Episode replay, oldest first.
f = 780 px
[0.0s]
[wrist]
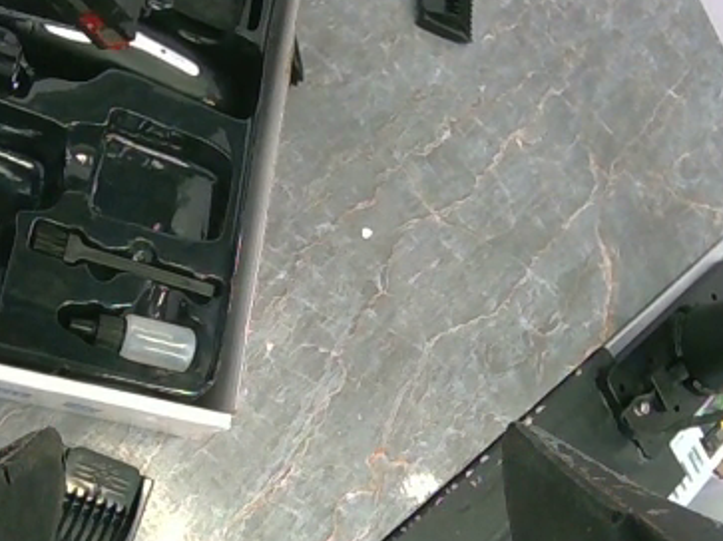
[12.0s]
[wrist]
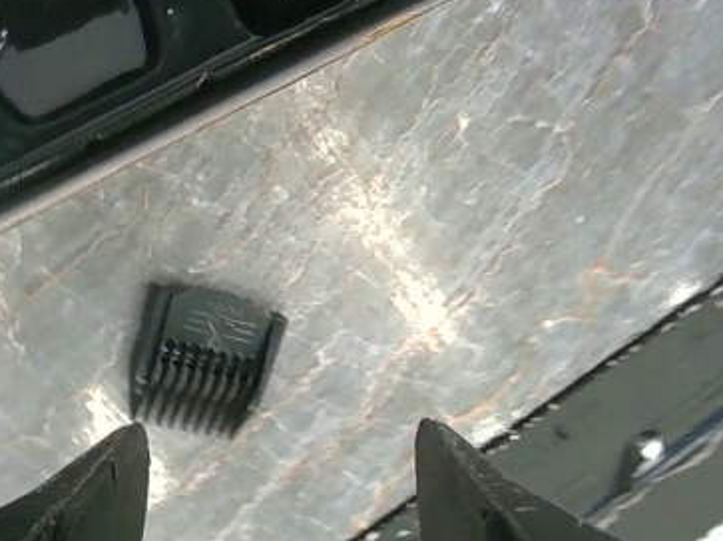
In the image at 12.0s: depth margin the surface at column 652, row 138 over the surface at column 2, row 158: 13.5 centimetres
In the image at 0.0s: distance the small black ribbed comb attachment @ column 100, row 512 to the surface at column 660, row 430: 38.9 centimetres
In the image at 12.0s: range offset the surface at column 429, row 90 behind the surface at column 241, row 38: 7.9 centimetres
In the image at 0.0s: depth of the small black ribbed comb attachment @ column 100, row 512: 33.1 centimetres
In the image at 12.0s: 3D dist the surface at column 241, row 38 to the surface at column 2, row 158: 7.0 centimetres
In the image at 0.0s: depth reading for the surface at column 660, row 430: 55.0 centimetres
